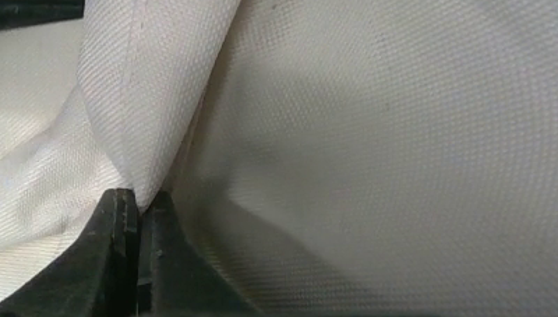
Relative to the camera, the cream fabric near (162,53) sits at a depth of 12 cm.
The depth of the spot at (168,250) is 10 cm.
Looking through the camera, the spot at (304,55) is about 12 cm away.
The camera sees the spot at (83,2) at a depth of 13 cm.
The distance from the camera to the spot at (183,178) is 14 cm.
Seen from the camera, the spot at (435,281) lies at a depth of 11 cm.
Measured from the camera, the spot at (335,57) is 11 cm away.
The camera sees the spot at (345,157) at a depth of 12 cm.
